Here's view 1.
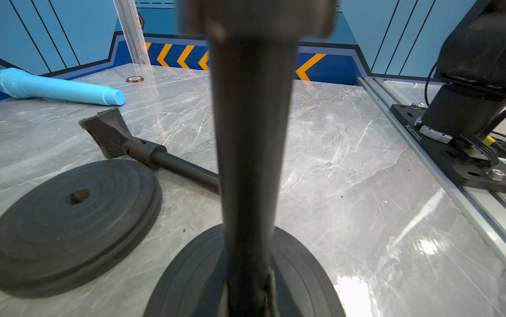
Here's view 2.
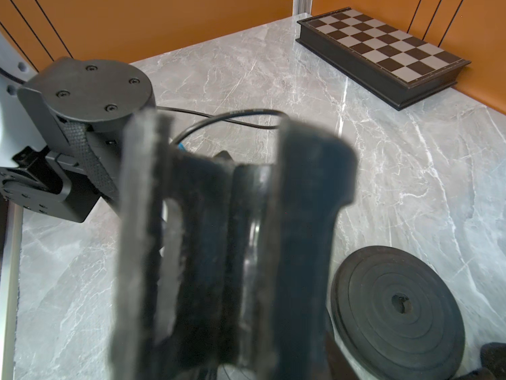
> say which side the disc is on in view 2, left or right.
Right
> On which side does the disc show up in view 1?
Left
